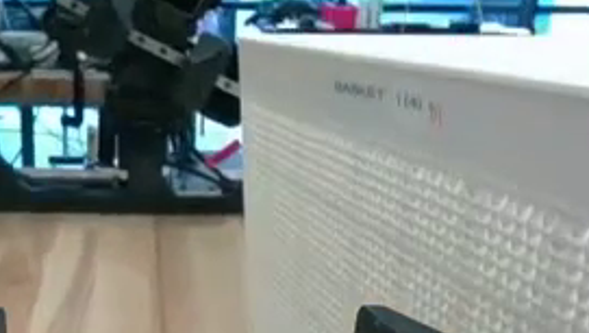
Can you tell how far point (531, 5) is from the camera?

Approx. 473.8 centimeters

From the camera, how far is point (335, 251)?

Approx. 23.4 centimeters

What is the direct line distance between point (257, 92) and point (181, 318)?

Approx. 29.5 centimeters

